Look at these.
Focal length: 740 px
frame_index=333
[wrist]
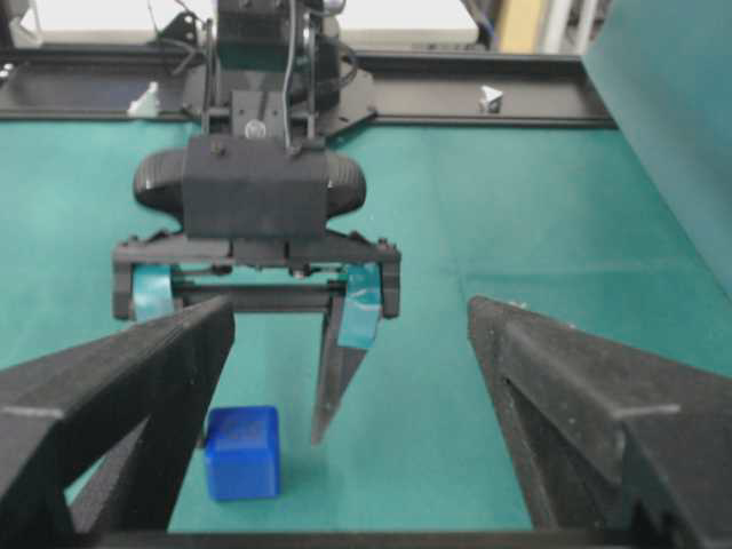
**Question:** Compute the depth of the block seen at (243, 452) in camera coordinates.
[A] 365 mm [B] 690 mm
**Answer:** A

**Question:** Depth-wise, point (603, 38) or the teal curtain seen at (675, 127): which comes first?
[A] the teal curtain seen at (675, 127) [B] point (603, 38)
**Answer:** A

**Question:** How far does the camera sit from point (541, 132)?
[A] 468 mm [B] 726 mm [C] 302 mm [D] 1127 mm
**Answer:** B

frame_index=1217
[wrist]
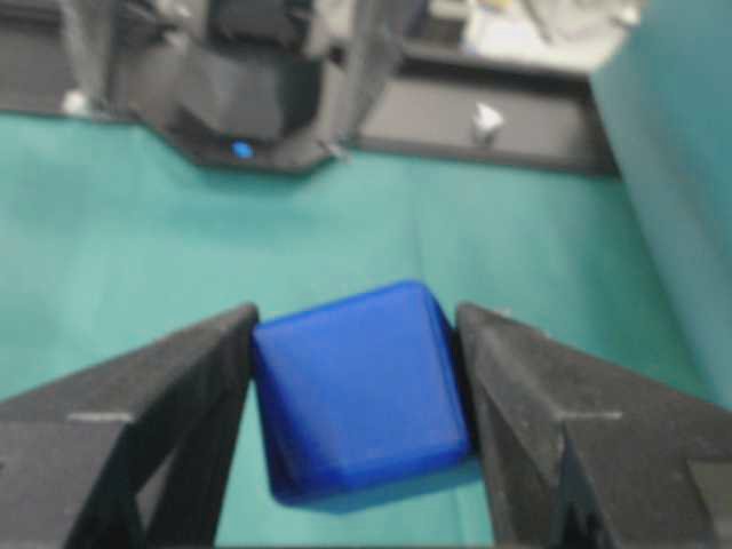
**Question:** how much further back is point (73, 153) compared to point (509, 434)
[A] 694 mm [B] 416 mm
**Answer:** B

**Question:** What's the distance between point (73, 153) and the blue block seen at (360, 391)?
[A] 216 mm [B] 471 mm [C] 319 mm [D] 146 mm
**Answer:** B

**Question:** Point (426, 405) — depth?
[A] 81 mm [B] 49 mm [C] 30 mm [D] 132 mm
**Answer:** D

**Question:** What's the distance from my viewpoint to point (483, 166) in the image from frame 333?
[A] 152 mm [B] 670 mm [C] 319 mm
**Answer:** B

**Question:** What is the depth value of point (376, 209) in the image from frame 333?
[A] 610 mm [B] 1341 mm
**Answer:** A

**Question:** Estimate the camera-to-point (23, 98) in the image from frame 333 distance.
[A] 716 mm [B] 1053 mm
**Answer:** A

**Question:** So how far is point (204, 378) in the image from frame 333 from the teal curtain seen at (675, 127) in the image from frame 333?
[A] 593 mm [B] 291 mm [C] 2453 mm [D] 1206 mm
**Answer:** A

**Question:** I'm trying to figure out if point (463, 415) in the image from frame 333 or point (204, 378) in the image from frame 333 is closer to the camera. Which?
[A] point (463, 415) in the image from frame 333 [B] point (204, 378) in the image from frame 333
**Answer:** B

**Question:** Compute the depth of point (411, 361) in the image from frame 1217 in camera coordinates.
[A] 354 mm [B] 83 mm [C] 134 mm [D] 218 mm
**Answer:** C

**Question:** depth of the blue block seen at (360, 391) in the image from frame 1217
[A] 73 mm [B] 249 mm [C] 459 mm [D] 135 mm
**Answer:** D

